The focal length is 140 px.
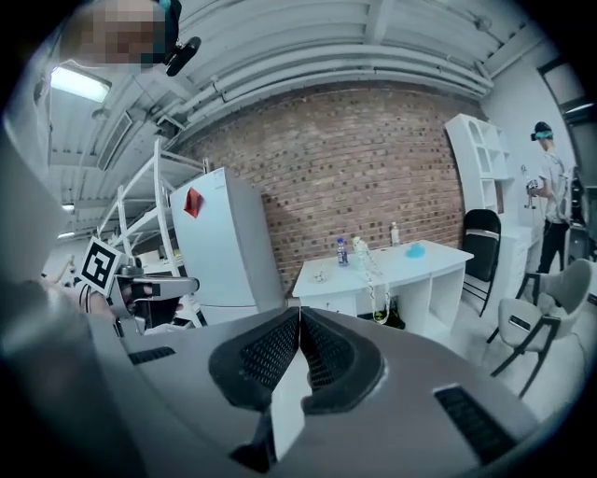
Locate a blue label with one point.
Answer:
(340, 254)

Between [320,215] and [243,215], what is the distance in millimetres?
665

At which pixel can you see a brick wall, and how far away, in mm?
[373,177], 1112 mm

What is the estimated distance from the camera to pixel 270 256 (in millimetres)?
1235

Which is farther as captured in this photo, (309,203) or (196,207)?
(309,203)

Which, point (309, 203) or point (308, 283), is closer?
point (308, 283)

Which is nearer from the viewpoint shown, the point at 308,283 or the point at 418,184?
the point at 308,283

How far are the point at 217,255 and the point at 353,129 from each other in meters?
1.514

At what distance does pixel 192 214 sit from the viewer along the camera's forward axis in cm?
74.0

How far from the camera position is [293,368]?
0.896 m

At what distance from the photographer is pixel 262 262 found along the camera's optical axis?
103.0 cm

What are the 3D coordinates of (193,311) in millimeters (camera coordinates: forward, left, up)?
(859, 806, -548)

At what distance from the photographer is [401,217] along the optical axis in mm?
1124

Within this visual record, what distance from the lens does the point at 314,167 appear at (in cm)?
117.7

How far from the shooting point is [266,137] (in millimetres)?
1188

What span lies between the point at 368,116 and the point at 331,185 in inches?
32.12

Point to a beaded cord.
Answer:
(375, 279)

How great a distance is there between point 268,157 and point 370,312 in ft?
6.017

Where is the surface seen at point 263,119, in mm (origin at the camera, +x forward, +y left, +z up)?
(1156, 363, 1230)

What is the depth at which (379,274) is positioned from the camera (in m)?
0.738
